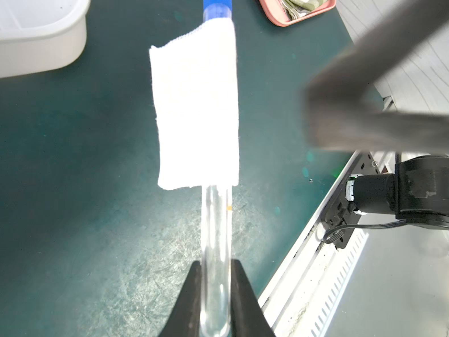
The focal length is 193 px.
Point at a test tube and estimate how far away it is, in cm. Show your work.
Location: (215, 225)
Edges: (200, 262), (230, 263)
Span in the image = √((230 - 200)² + (263 - 262)²) = 30 px
Physical span ≈ 1.4 cm
Depth = focal length · physical span / span in the image = 193 · 1.4 / 30 = 9.0 cm
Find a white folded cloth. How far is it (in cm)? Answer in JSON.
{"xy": [196, 103], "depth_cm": 8.3}
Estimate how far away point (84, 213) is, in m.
0.18
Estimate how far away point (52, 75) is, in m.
0.18
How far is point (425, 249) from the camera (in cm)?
46.9
